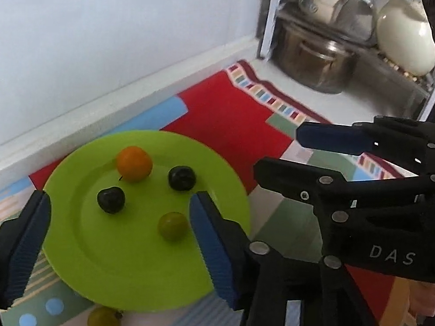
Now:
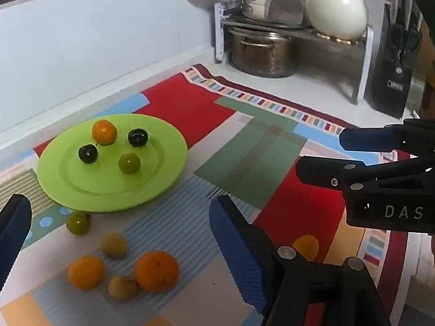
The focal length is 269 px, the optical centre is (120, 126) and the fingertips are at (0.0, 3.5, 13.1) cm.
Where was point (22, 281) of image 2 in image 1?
out of view
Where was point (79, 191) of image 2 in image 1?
[98, 265]
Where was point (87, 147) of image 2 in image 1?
[111, 191]
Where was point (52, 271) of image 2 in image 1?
out of view
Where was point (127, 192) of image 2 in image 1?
[170, 277]
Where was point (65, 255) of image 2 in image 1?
out of view
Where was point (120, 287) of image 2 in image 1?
out of view
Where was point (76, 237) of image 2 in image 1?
out of view
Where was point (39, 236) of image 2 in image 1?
out of view
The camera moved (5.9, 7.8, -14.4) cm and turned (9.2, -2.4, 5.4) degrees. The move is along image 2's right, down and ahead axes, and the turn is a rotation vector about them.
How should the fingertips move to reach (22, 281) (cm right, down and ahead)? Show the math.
In image 1: out of view, so can't triangulate
Estimated depth ≈ 24.4 cm
Right of the camera ≈ -10.7 cm
Down from the camera ≈ 16.9 cm
From the fingertips = (right, down, depth) - fingertips = (-10.7, 16.9, 24.4) - (0.0, 3.5, 13.1) = (-10.7, 13.4, 11.3) cm
Between the fingers? no
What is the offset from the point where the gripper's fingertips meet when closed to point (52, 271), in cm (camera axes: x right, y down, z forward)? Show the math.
In image 1: out of view, so can't triangulate
Estimated depth ≈ 25.4 cm
Right of the camera ≈ -7.3 cm
Down from the camera ≈ 15.6 cm
From the fingertips = (right, down, depth) - fingertips = (-7.3, 15.6, 25.4) - (0.0, 3.5, 13.1) = (-7.3, 12.1, 12.3) cm
Between the fingers? no
